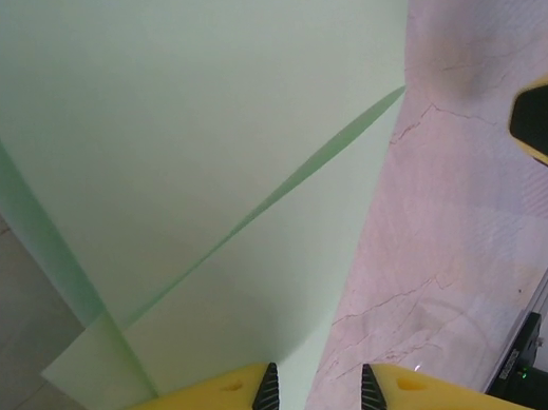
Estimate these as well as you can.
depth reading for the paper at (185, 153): 8.7 centimeters
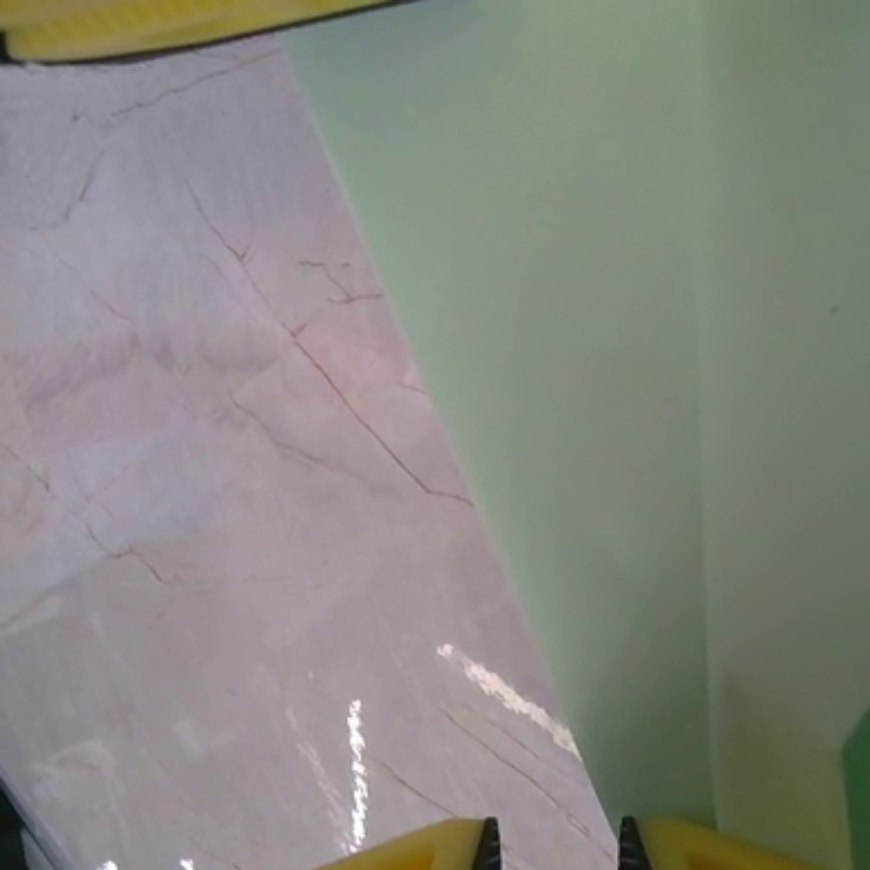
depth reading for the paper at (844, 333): 6.8 centimeters
